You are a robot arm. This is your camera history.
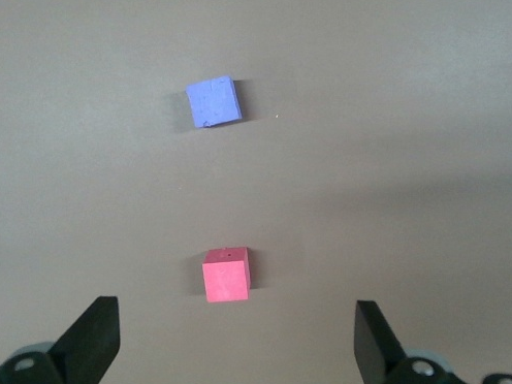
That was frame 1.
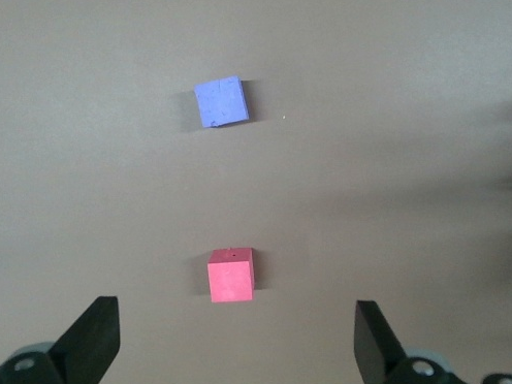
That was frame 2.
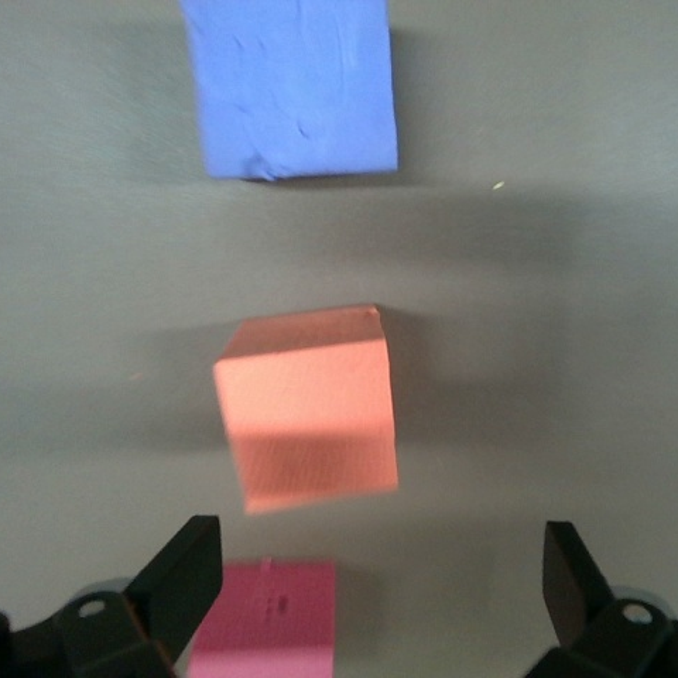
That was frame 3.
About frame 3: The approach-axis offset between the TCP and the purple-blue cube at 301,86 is 0.02m.
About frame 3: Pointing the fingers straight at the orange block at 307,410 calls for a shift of 0.03m to the left and 0.04m up.
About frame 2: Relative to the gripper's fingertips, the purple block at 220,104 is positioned 0.05m to the left, 0.12m up and 0.39m forward.
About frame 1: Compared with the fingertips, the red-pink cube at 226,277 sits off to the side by 0.04m to the left.
